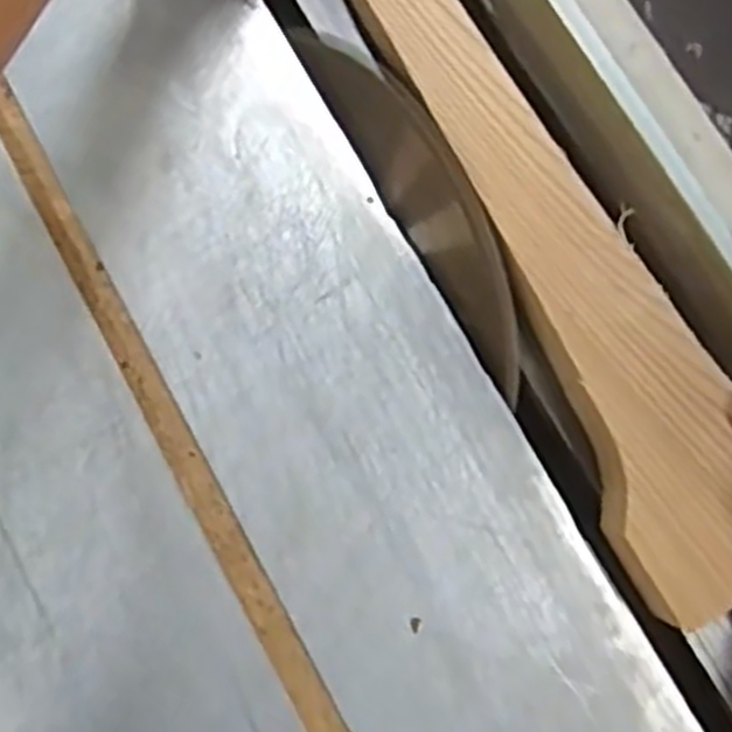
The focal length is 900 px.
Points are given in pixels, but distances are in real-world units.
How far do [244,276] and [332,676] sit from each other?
0.209 metres

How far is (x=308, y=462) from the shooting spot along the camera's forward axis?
18.69 inches

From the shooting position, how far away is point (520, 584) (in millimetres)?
466

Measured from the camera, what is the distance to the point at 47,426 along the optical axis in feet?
1.564

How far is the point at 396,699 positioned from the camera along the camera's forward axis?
462 mm

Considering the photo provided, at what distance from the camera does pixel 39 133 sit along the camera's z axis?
49.5cm

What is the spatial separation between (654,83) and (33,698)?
0.435 meters

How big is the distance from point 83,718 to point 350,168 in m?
0.314

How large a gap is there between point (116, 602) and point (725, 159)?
375 millimetres

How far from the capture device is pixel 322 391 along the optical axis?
47.9cm

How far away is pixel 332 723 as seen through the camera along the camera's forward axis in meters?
0.462

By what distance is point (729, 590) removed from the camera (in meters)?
0.416

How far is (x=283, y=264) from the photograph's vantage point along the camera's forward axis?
0.486 m

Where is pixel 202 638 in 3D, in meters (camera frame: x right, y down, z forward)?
(-0.082, 0.134, 0.464)

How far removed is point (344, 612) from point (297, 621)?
2.5 centimetres

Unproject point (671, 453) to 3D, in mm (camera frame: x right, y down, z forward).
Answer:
(141, 39, 424)

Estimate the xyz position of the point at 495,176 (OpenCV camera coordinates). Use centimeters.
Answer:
(6.5, -9.5, 44.6)

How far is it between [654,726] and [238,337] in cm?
28.2
